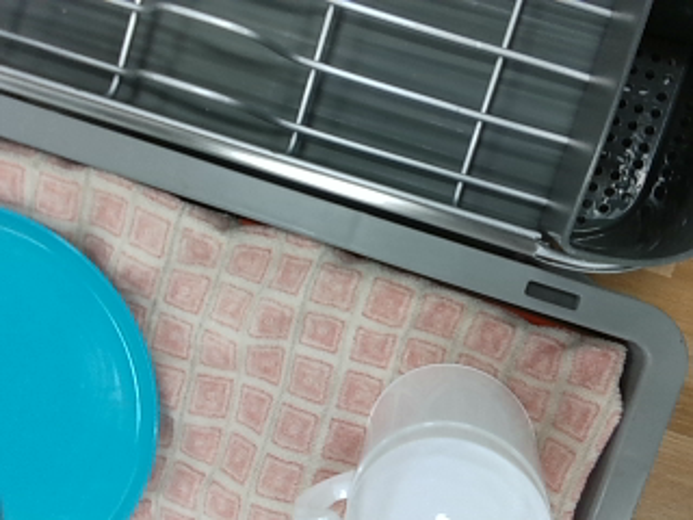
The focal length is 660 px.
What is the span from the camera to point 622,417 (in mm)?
260

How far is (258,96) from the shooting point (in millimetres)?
343

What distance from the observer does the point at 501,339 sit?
271 millimetres

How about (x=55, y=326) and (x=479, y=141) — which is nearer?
(x=55, y=326)

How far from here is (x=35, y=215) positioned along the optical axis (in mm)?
283

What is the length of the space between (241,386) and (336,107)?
0.482 feet

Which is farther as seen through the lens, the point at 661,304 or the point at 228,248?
the point at 661,304

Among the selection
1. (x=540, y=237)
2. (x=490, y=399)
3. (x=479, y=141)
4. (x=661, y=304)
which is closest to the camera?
(x=490, y=399)

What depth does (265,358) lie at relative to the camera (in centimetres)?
29.2

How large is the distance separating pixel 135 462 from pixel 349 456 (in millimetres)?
93

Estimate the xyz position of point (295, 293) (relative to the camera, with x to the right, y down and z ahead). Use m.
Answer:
(-0.026, 0.014, 0.278)

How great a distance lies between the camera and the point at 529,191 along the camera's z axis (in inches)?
12.88

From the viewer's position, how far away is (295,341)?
287 millimetres

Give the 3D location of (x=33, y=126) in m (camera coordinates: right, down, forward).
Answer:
(-0.128, -0.052, 0.264)

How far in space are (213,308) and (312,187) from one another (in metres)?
0.075

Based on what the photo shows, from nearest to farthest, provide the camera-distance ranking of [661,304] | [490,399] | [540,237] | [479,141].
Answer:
[490,399] < [540,237] < [479,141] < [661,304]

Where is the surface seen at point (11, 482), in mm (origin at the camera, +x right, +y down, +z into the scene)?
(-155, 100, 299)

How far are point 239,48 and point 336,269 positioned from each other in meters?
0.140

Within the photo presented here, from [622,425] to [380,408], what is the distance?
0.310 ft

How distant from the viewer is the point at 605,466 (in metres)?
0.260

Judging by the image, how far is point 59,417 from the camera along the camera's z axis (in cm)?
29.3

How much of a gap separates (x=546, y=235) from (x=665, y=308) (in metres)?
0.146
